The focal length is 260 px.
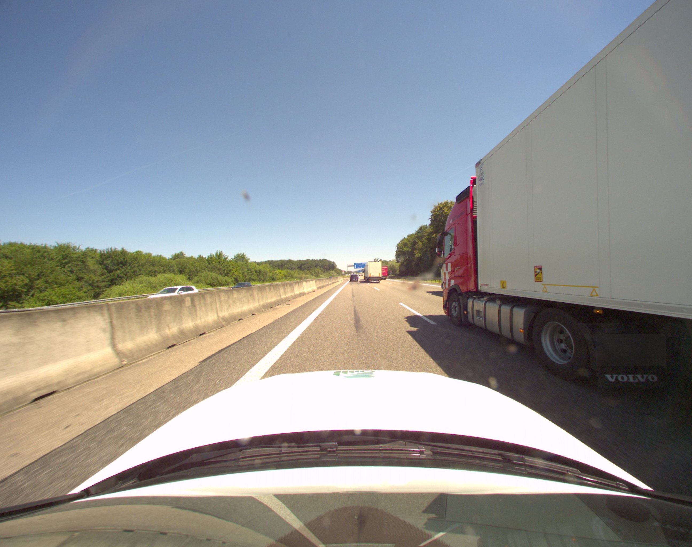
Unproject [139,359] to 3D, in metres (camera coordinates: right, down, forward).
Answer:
(-4.00, 1.64, 4.91)

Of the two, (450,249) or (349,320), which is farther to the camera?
(349,320)

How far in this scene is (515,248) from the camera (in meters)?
4.54

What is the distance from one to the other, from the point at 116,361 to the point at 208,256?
81436mm

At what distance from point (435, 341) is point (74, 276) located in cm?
5566

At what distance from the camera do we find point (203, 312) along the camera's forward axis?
7.44 metres

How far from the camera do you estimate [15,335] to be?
3.34 m

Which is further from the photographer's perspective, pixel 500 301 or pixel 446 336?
pixel 446 336

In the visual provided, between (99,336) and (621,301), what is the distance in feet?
24.2

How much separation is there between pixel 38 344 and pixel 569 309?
25.8ft

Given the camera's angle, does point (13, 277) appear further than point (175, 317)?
Yes

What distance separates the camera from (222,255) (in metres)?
77.9

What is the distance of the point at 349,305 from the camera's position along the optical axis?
12.8 metres

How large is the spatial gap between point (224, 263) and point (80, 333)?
8051 centimetres

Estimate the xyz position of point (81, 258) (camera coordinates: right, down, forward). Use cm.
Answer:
(-4444, -223, 4278)

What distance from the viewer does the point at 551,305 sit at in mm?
4326

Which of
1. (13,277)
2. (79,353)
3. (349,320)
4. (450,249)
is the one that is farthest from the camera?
(13,277)

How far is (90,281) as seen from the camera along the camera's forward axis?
4131cm

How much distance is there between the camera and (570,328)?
3533 mm

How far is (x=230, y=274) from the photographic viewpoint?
78.8m

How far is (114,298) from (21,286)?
1225cm

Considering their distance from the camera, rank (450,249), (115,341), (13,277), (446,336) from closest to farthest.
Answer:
(115,341) < (446,336) < (450,249) < (13,277)

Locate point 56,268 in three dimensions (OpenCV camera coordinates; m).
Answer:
(-45.43, -0.52, 39.98)
